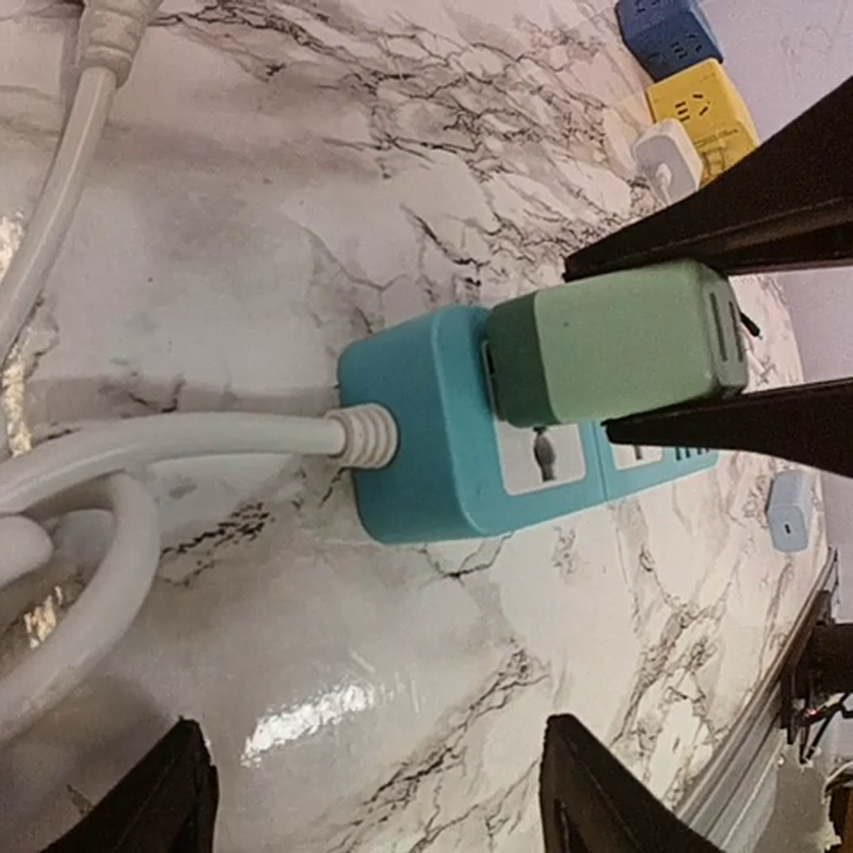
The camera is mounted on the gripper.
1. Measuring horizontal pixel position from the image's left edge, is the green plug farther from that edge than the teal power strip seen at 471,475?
yes
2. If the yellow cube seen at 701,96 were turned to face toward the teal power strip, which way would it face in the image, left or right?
left
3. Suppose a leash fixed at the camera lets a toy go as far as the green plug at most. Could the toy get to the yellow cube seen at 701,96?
no
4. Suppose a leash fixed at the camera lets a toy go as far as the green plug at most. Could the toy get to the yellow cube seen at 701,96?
no
